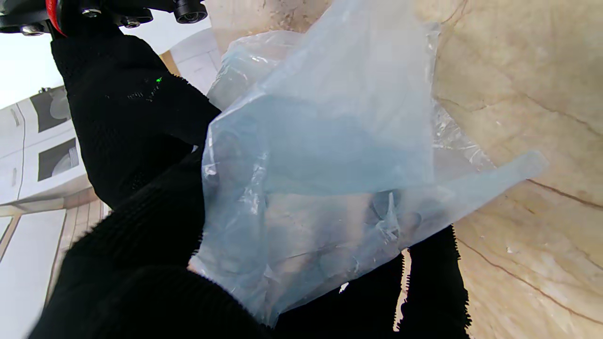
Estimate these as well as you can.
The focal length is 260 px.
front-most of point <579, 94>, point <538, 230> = point <579, 94>
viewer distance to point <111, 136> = 12.9 cm
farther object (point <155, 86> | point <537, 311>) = point <537, 311>
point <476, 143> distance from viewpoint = 14.6 cm
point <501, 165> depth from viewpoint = 13.8 cm
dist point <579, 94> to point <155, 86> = 18.2 cm
